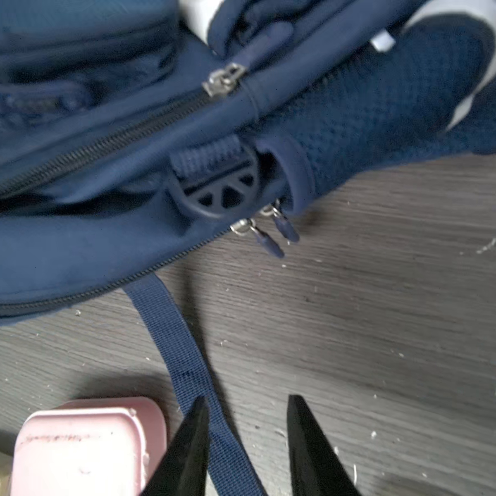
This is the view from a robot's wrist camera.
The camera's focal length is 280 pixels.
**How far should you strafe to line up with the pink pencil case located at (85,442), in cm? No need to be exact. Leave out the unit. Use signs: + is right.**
-9

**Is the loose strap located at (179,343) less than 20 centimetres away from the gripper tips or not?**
Yep

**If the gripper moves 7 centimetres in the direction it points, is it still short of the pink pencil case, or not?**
Nope

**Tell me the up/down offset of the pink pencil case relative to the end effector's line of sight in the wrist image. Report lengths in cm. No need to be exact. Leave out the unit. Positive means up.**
-7

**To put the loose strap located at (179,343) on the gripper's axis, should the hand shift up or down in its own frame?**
down

